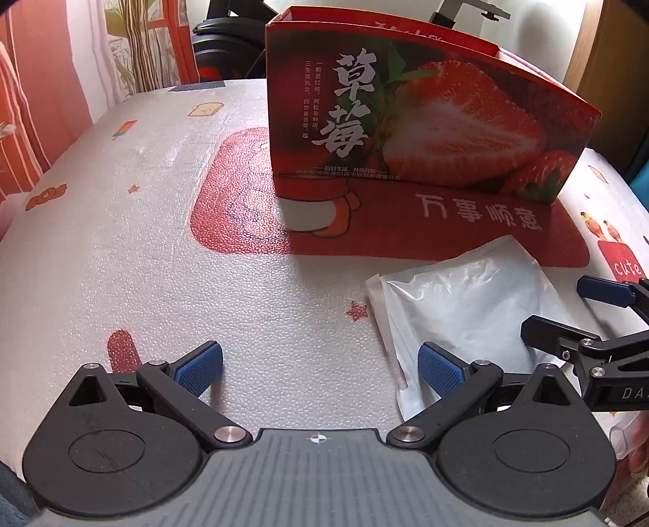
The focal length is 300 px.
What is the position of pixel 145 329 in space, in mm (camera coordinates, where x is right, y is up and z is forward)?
(-105, -34, 159)

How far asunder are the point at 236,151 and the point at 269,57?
4.75 inches

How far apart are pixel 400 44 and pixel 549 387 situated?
20.7 centimetres

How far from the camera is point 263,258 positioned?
19.6 centimetres

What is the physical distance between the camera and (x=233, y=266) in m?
0.19

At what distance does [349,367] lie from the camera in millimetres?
156

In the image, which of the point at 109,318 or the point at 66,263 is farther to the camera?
the point at 66,263

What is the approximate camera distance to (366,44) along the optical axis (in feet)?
0.51

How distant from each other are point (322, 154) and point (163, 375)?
203mm

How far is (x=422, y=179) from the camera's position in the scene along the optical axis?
250 mm

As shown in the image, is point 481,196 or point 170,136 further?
point 170,136

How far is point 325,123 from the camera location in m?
0.21

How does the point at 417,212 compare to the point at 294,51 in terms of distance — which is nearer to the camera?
the point at 294,51

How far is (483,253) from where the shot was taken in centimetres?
19.6

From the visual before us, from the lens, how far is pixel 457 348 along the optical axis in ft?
0.50

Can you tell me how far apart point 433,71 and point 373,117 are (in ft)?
0.19

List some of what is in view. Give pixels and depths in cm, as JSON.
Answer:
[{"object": "tablecloth", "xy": [121, 264], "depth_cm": 18.5}, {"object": "tall open-topped strawberry-print box", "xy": [410, 121], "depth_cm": 20.3}, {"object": "soft white plastic pouch", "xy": [463, 307], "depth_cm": 16.8}]

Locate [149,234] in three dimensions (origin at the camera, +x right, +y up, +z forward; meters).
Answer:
(-0.129, 0.030, 0.203)
